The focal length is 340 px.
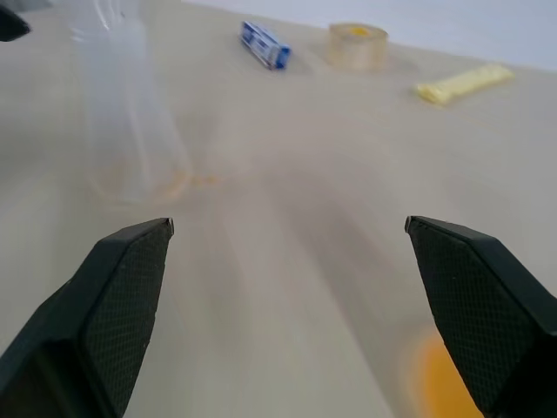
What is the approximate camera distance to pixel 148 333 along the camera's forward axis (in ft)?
0.266

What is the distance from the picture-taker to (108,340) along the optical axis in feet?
0.203

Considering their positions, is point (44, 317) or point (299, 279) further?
point (299, 279)

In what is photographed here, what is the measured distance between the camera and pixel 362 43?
538 millimetres

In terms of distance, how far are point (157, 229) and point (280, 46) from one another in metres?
0.496

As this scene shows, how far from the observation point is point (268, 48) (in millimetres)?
528

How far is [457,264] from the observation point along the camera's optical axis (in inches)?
3.04

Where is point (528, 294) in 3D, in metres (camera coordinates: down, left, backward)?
(0.015, -0.046, -0.061)

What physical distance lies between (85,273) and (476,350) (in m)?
0.080

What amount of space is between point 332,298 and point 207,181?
156mm

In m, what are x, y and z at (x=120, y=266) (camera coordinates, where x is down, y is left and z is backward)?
(0.011, 0.030, -0.068)

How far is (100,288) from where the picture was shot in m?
0.062

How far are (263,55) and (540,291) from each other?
1.795 ft

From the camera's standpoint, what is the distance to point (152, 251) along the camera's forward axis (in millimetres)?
88

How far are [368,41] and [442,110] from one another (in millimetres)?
171

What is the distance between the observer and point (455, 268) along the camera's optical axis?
0.078 meters

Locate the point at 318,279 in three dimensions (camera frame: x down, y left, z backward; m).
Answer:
(0.049, -0.031, -0.238)

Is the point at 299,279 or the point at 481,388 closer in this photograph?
the point at 481,388

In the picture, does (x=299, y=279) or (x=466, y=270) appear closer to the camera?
(x=466, y=270)

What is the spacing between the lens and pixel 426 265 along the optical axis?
3.64 inches
